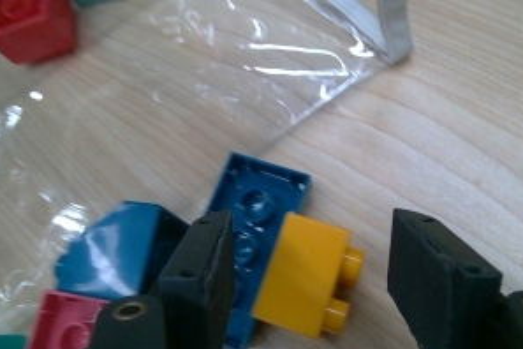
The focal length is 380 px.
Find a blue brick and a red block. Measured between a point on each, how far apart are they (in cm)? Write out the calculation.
Blue brick: pixel (111, 263), depth ≈ 11.7 cm
Red block: pixel (29, 30), depth ≈ 16.9 cm
Difference across the image ≈ 11.3 cm
Depth difference = 16.9 − 11.7 = 5.2 cm
Total distance = √(difference across the image² + depth difference²) = √(11.3² + 5.2²) = 12.4 cm
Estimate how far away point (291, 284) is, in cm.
10.7
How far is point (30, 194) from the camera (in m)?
0.167
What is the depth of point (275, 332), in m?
0.133
